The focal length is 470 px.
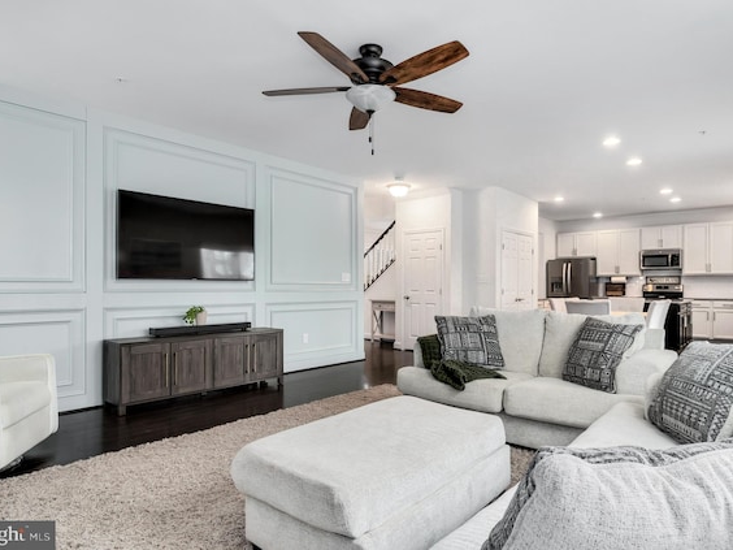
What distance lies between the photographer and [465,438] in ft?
6.42

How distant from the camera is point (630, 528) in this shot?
21.6 inches

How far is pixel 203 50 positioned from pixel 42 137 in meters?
1.75

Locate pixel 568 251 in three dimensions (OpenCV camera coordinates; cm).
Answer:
(449, -52, 1035)

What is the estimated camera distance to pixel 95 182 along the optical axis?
4103mm

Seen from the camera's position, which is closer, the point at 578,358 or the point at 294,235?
the point at 578,358

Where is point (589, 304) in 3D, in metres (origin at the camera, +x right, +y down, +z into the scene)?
(2.42, 0.32, 5.05)

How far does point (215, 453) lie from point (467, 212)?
5.39 m

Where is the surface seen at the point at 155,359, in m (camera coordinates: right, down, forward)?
(-1.78, 0.71, 4.05)

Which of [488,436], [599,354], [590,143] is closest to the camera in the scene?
[488,436]

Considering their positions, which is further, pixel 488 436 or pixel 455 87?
pixel 455 87

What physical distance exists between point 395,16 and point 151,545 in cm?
279

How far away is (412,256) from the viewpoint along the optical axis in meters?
7.63

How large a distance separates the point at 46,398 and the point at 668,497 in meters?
3.39

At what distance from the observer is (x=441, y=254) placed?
7.28 meters

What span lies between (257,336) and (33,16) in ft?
9.92

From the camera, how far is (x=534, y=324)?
355 centimetres

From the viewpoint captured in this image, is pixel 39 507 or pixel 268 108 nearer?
pixel 39 507

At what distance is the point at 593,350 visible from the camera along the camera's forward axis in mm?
2969

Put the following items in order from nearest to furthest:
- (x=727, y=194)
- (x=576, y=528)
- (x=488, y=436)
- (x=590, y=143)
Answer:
1. (x=576, y=528)
2. (x=488, y=436)
3. (x=590, y=143)
4. (x=727, y=194)

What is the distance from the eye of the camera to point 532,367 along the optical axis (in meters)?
3.47

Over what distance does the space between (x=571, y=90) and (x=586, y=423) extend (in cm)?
243

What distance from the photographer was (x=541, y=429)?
285 centimetres
